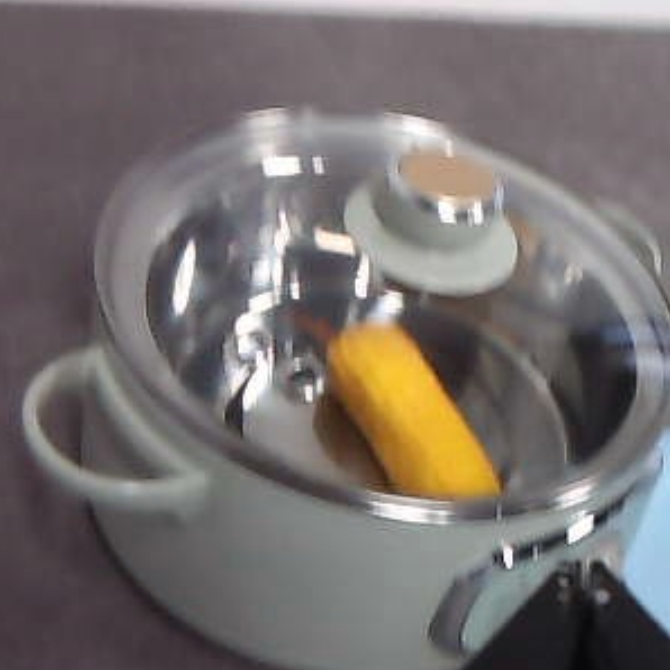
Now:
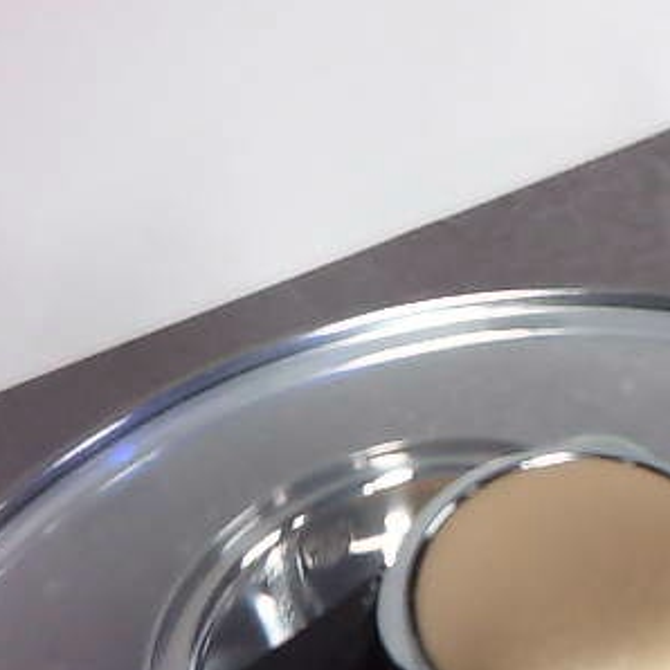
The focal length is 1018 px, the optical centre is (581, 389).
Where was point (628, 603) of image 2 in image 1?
moved
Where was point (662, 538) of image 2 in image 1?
moved
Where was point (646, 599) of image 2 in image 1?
moved
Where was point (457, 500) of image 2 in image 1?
moved
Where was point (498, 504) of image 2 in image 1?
moved
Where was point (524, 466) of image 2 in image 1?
moved
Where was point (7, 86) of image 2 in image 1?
out of view
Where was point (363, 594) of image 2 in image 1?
on the gripper
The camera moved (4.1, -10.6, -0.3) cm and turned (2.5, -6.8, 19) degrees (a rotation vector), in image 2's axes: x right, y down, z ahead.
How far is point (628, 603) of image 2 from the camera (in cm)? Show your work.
In image 1: it moved, so can't triangulate
Depth ≈ 9.8 cm
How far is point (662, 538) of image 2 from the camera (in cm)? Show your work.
In image 1: it moved, so can't triangulate
Depth ≈ 10.4 cm
